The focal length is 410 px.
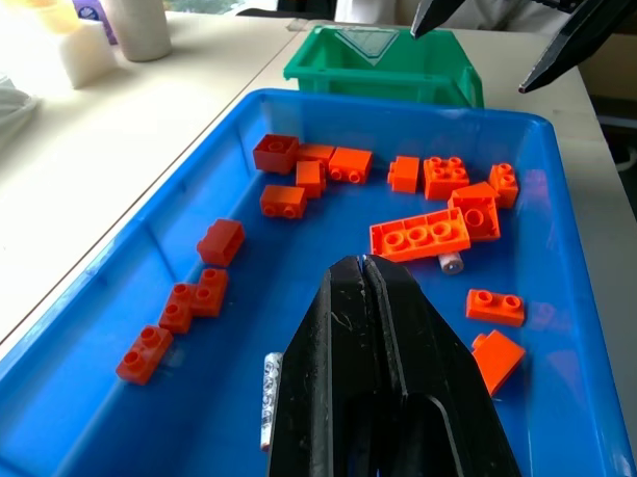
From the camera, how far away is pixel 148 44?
0.555 metres

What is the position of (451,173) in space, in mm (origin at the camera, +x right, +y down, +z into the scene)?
(99, -49, 307)

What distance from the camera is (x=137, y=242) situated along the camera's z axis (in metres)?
0.225

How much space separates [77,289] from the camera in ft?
0.626

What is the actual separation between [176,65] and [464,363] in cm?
59.4

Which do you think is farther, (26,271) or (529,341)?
(26,271)

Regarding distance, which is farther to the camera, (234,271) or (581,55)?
(234,271)

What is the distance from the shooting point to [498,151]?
30.7 centimetres

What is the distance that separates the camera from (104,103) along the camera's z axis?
0.478 m

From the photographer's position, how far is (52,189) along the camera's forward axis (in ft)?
1.175

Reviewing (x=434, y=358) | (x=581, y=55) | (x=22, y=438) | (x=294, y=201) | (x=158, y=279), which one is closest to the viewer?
(x=434, y=358)

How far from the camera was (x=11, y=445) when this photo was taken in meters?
0.165

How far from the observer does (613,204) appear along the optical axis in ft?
0.983

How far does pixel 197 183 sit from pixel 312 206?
88mm

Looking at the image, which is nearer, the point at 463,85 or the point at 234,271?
the point at 234,271

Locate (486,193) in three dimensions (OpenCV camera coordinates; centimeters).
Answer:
(11.6, -3.1, 28.4)

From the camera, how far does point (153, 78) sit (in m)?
0.525

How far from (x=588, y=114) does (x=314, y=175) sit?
0.313 meters

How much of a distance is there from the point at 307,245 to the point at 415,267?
0.075m

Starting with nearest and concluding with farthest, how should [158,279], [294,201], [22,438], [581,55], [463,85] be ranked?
[22,438] → [581,55] → [158,279] → [294,201] → [463,85]

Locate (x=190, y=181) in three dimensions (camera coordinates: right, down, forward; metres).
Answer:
(-0.082, -0.037, 0.264)

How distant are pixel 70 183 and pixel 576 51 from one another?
38.6cm

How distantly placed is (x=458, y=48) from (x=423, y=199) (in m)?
0.183
